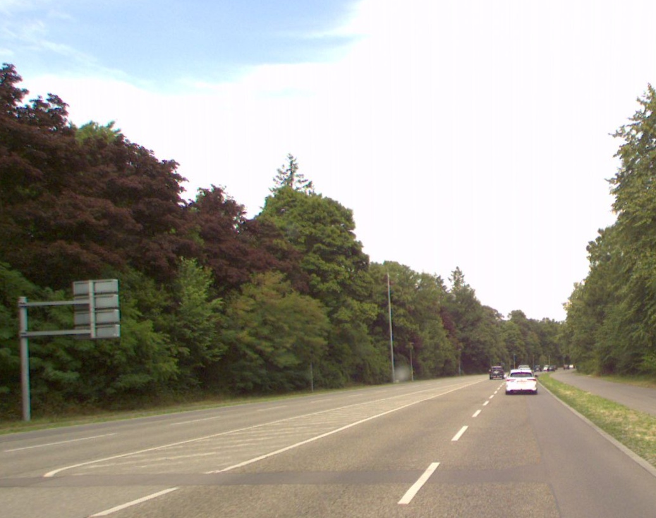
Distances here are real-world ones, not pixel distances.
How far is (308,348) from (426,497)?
40.1m

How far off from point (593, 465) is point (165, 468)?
6869 mm

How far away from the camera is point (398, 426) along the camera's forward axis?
15914mm

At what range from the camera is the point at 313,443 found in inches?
515

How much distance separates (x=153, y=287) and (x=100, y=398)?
8.17 meters

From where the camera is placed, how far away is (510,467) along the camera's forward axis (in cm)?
854

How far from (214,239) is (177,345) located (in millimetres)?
9957

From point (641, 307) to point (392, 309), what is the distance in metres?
44.8

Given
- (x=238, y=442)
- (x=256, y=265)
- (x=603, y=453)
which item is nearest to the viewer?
(x=603, y=453)

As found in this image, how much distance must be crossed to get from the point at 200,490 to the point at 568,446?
643 cm

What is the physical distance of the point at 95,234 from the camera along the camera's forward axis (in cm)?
3351

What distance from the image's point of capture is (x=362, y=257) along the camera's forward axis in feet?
195

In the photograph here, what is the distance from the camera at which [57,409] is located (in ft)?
93.8

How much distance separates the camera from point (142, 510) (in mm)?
7353

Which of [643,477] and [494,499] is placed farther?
[643,477]

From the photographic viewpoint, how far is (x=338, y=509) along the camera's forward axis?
6.62 meters

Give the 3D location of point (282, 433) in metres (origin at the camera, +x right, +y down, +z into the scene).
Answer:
(-1.07, 4.26, 15.58)

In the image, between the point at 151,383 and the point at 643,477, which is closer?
the point at 643,477

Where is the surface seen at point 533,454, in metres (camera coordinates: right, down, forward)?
(3.47, 3.28, 9.78)

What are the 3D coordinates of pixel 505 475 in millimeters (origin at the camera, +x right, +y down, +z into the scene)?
(2428, 2943, 7971)

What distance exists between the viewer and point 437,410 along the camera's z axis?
69.0ft

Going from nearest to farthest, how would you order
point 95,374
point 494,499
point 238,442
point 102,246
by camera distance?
point 494,499
point 238,442
point 95,374
point 102,246

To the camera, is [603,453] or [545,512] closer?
[545,512]
